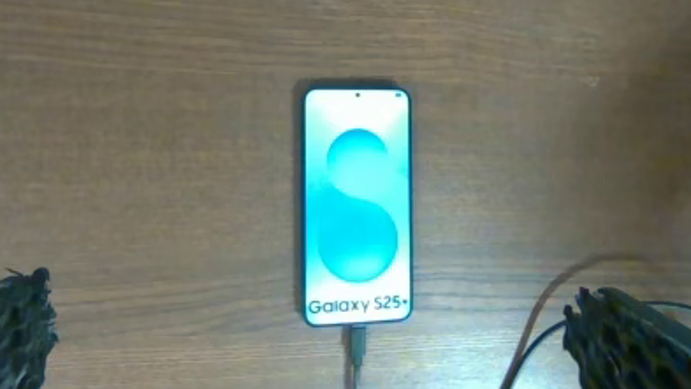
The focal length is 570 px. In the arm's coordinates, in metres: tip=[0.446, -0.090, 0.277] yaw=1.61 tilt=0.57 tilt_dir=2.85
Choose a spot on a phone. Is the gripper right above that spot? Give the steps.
Phone: pixel (354, 117)
Spot straight below the gripper: (229, 196)
Error right in the picture ≈ 0.082 m
Error up in the picture ≈ 0.054 m
Picture right, in the arm's axes = (cos(yaw), sin(yaw)) = (cos(1.61), sin(1.61)) = (-0.039, 0.999)
Picture up, in the arm's axes = (-sin(yaw), cos(yaw)) = (-0.999, -0.039)
Move = error right · picture right + error up · picture up = 0.082 · (-0.039, 0.999) + 0.054 · (-0.999, -0.039) = (-0.057, 0.080) m
New position = tip + move = (0.446, -0.090) + (-0.057, 0.080) = (0.389, -0.010) m
Length of the move = √((-0.057)² + 0.080²) = 0.098 m
Lined up (within 0.02 m)? 0.098 ≥ 0.02, so no
